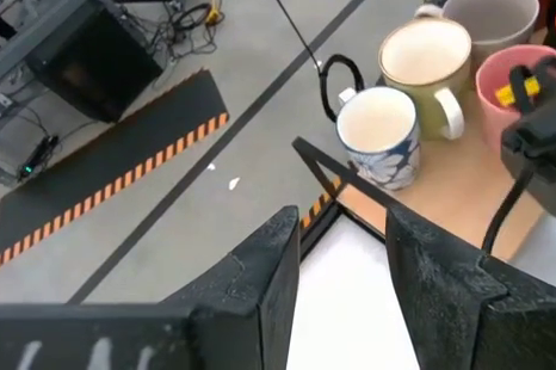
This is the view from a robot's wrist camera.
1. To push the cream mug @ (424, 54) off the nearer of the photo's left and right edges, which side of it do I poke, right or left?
left
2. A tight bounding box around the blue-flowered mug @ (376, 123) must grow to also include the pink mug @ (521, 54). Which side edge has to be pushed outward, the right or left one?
right
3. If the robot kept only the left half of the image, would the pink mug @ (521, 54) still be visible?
no
